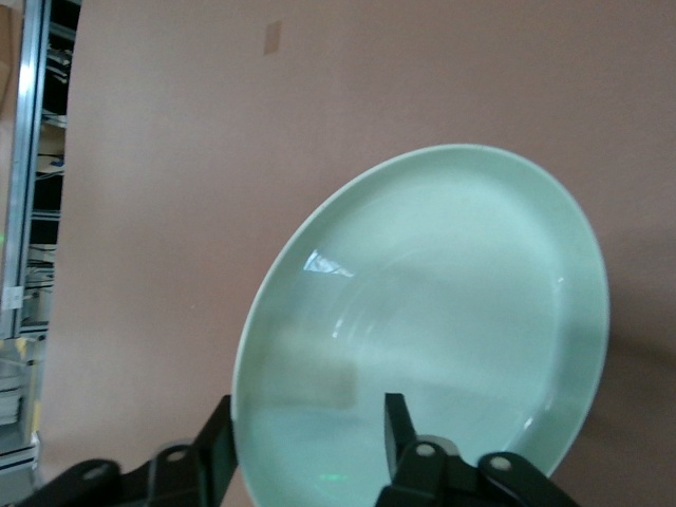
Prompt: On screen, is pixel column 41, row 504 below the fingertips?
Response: Yes

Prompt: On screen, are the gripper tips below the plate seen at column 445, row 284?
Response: Yes

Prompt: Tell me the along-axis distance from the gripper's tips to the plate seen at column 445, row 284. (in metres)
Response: Approx. 0.022 metres

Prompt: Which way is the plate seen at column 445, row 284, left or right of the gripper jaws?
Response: Right

